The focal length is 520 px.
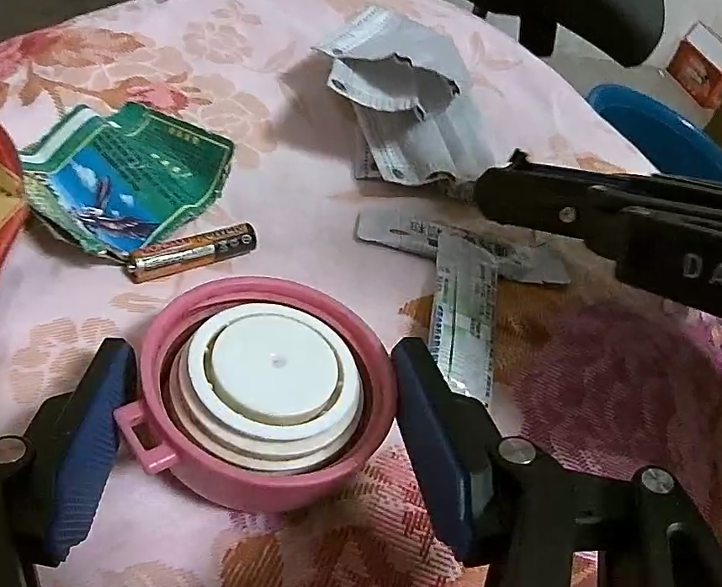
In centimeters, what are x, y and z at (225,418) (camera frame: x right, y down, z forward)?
(-2.6, 2.5, 9.8)

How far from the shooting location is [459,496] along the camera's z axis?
7.7cm

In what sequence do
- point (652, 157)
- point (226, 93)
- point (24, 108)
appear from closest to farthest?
point (24, 108) < point (226, 93) < point (652, 157)

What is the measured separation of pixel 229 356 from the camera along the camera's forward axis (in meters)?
0.108

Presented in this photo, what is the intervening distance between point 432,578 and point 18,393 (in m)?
0.110

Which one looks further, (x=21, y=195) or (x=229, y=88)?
(x=229, y=88)

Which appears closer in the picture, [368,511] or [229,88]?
[368,511]

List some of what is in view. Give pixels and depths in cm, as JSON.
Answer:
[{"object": "white insert", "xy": [267, 391], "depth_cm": 10.4}, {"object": "small brown battery", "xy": [192, 253], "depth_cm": 15.1}]

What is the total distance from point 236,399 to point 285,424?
1.1 cm

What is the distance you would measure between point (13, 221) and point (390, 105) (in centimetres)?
14.0

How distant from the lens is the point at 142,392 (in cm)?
10.0

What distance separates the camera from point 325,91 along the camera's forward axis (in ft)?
0.744

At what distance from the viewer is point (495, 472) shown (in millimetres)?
81

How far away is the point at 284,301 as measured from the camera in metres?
0.128

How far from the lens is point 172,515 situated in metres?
0.103

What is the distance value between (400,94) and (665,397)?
0.507ft

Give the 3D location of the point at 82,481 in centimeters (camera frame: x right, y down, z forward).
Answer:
(-4.6, 3.4, 7.6)

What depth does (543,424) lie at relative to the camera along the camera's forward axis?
5.72 inches
